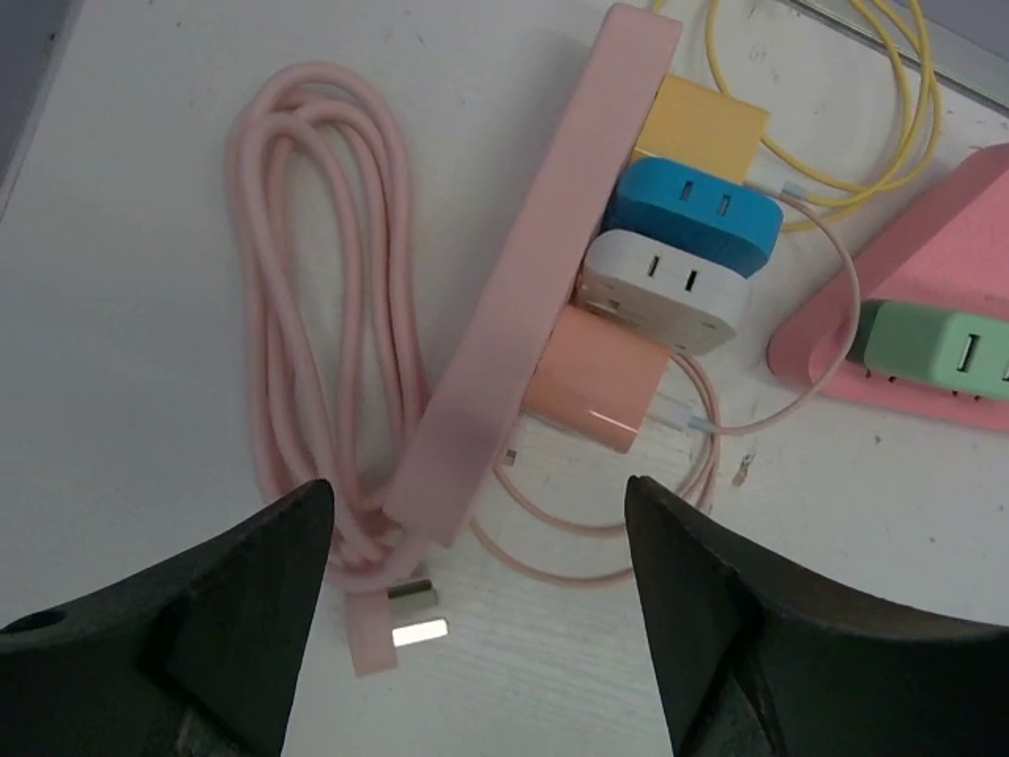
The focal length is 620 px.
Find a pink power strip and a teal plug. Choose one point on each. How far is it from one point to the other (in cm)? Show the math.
Pink power strip: pixel (464, 429), depth ≈ 20.1 cm
Teal plug: pixel (943, 347), depth ≈ 19.9 cm
Difference across the image ≈ 15.9 cm
Depth difference = 20.1 - 19.9 = 0.2 cm
Total distance = sqrt(difference across the image^2 + depth difference^2) = sqrt(15.9^2 + 0.2^2) = 15.9 cm
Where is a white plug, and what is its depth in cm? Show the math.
Pixel: (685, 300)
Edges: (583, 262), (740, 324)
Size in the image = sqrt((740 - 583)^2 + (324 - 262)^2) = 169 px
Actual size ≈ 5.4 cm
Depth = focal length * actual size / size in the image = 620 * 5.4 / 169 = 19.8 cm
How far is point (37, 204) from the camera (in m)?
0.22
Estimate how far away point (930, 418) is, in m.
0.28
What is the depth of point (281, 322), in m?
0.22
